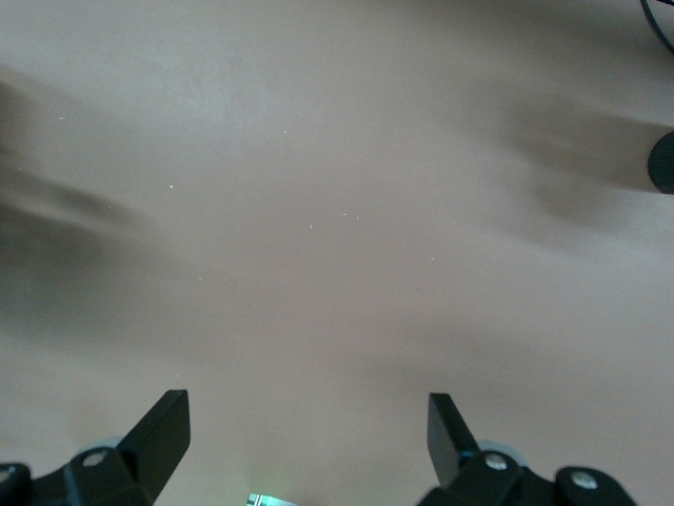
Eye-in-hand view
Please tell me the depth of the surface at (17,469) as seen from the camera. Use a full sentence.
Answer: The picture puts the surface at (17,469) at a depth of 4.5 inches.
How far apart are the surface at (474,328) and the surface at (169,297) in real space, point to point? Use a full sentence.
Answer: A straight line from the surface at (474,328) to the surface at (169,297) would be 19.3 inches long.
Now find how far the surface at (197,242) is from the surface at (17,469). Use a full sentence.
Answer: Going straight from the surface at (17,469) to the surface at (197,242) covers 21.3 inches.
Could you work out the distance between the surface at (572,214) and the surface at (108,102)? Use a full sentence.
Answer: The surface at (572,214) and the surface at (108,102) are 28.2 inches apart.
What's the depth to the surface at (270,306)? Use a full sentence.
Answer: Measured from the camera, the surface at (270,306) is 25.6 inches away.
